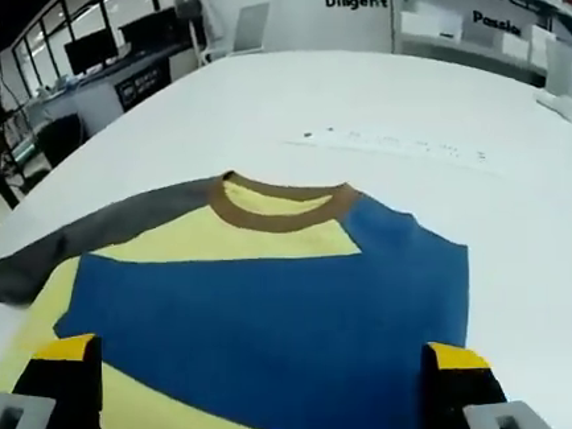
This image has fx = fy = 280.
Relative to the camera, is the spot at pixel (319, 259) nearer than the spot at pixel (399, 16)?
Yep
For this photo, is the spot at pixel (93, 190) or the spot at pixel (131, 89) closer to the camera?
The spot at pixel (93, 190)
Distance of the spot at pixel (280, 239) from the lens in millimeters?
219 millimeters
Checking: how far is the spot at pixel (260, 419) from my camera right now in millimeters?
122 millimeters
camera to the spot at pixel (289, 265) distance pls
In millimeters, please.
199 millimeters
